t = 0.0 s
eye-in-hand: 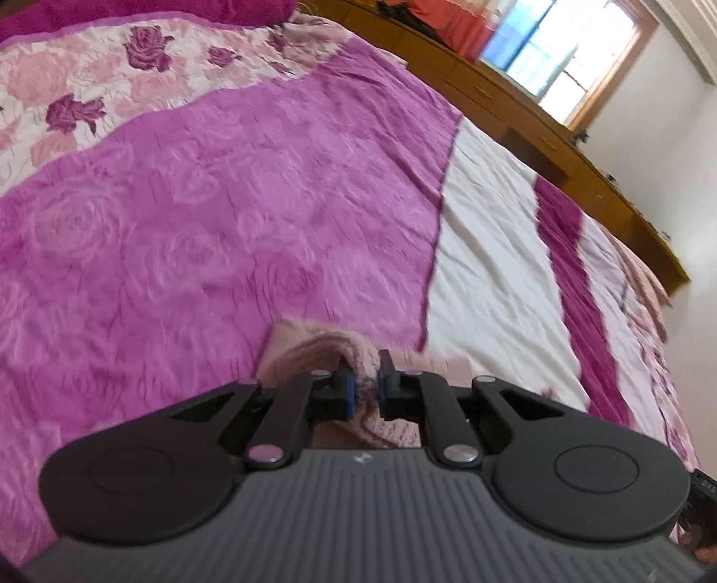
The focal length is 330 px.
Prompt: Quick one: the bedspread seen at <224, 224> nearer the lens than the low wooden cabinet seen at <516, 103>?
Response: yes

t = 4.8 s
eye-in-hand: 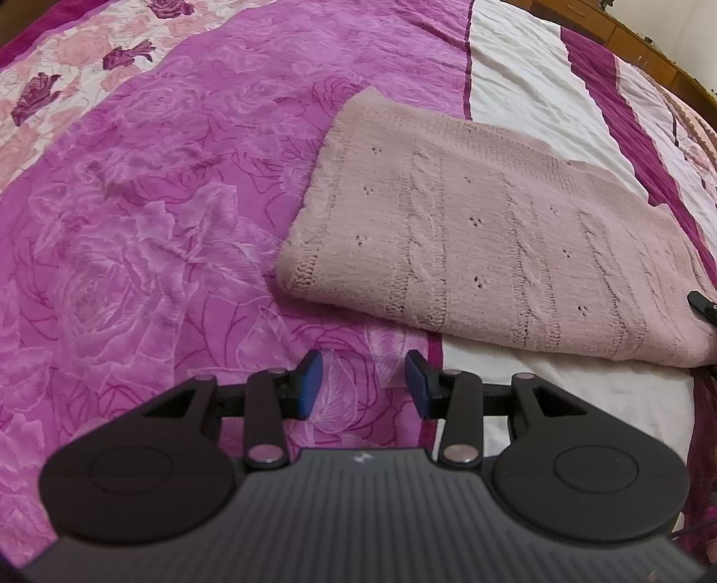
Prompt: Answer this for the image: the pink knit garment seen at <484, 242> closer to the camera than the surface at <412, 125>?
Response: yes

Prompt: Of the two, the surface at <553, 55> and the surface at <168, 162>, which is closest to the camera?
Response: the surface at <168, 162>

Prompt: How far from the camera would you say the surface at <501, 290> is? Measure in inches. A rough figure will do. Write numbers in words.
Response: seven inches

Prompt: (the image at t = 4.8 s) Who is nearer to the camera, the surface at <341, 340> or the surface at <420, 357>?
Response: the surface at <420, 357>

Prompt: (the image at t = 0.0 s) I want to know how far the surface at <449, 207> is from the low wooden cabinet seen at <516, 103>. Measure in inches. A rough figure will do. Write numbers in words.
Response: seventy-four inches

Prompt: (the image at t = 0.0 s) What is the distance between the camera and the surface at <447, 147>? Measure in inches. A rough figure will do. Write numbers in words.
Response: twenty-eight inches

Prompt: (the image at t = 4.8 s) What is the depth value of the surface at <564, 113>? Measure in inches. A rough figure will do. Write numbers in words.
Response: sixteen inches

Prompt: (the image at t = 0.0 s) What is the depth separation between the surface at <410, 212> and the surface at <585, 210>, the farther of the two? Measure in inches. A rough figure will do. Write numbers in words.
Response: sixty-two inches

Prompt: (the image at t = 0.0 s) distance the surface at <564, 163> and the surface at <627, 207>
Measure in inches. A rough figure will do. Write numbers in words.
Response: twenty-three inches

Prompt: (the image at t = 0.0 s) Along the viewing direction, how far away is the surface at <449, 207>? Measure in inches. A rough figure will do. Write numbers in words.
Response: twenty-one inches

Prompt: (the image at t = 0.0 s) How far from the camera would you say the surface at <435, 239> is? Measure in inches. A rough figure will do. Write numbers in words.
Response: eighteen inches

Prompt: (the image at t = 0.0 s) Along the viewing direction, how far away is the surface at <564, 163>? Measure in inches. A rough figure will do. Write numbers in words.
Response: seventy-seven inches

